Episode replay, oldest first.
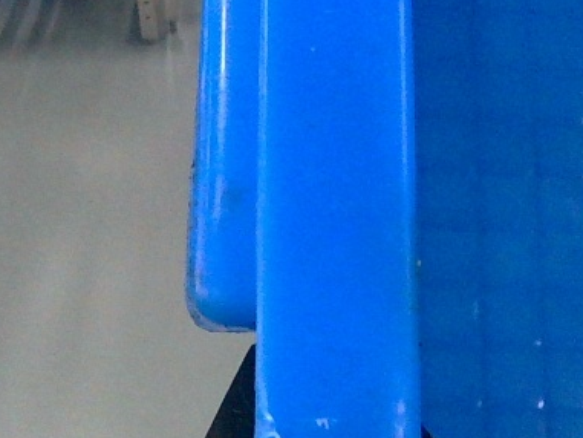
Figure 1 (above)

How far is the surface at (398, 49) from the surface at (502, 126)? 17.7 cm
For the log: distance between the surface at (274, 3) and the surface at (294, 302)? 3.3 cm
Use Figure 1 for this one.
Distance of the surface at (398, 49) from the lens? 6.8 cm
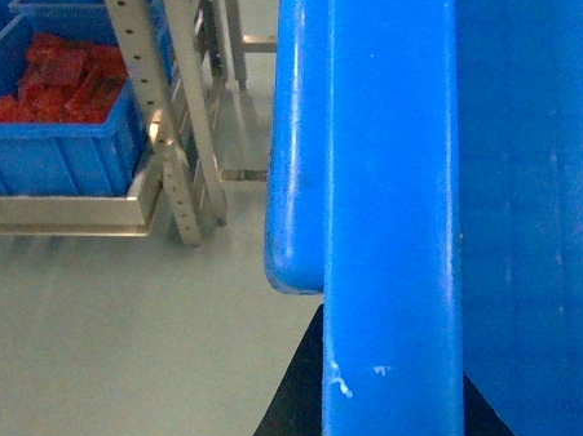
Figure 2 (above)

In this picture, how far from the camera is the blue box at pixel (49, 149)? 100.3 cm
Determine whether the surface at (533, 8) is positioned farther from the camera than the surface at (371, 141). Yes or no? yes
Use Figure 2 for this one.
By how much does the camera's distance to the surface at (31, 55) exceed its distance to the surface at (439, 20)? 123.0 cm
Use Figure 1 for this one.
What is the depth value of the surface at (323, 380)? 6.3 cm
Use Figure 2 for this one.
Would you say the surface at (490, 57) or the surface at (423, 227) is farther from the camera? the surface at (490, 57)
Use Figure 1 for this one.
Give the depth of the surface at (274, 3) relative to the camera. 6.8 cm
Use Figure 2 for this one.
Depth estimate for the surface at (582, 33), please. 22.0 cm
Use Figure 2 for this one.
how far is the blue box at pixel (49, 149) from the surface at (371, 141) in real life 105.5 cm
